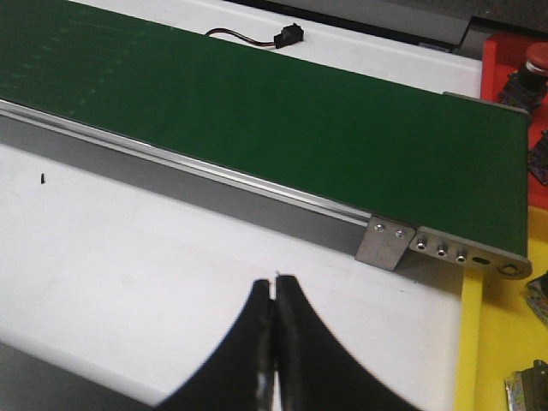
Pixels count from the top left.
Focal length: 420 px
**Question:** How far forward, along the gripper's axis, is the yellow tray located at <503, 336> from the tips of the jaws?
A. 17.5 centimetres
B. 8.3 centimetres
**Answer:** A.

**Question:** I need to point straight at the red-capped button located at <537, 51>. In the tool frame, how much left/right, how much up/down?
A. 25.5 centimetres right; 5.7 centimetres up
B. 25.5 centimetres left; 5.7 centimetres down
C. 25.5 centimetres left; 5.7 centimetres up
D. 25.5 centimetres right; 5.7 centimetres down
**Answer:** A.

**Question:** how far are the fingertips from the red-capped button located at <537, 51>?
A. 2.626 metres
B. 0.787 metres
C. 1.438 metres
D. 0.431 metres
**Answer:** D.

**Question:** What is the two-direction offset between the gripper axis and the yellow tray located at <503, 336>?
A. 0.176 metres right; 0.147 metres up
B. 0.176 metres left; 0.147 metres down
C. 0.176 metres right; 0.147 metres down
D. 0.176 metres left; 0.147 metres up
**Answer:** C.

